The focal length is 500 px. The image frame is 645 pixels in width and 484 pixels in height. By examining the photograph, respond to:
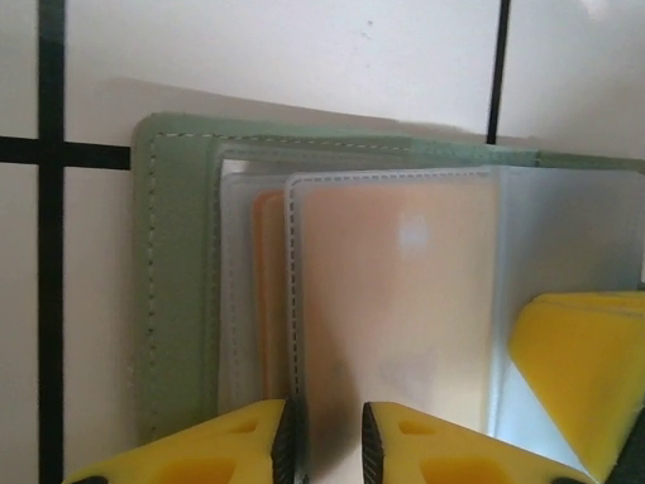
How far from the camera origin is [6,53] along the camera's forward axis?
7.4 cm

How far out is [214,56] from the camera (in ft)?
0.29

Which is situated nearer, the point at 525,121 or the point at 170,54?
the point at 170,54

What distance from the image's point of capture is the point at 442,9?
0.11m

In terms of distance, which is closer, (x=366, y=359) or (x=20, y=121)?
(x=20, y=121)

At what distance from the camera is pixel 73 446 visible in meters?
0.09

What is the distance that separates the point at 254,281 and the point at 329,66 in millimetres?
46

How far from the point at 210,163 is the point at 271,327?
3.2 cm

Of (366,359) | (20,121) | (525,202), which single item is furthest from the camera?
(525,202)

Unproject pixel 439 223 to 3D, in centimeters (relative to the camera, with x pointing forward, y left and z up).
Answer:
(11.2, -2.6, 0.4)

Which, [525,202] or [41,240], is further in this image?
[525,202]

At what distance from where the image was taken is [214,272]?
0.09 meters

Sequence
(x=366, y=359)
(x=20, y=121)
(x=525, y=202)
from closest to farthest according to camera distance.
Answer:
(x=20, y=121)
(x=366, y=359)
(x=525, y=202)

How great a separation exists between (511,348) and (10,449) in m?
0.11

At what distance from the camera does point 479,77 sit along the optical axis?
0.402 feet

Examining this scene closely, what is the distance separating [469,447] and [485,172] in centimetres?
7.1

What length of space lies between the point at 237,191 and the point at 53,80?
0.111ft

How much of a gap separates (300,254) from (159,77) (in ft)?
0.13

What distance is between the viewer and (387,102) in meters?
0.11

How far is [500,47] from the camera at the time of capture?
125mm

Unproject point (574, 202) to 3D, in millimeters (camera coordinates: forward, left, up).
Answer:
(142, -72, 11)

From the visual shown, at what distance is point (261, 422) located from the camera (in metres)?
0.08

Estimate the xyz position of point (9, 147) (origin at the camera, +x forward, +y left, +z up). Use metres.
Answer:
(0.076, 0.048, 0.015)
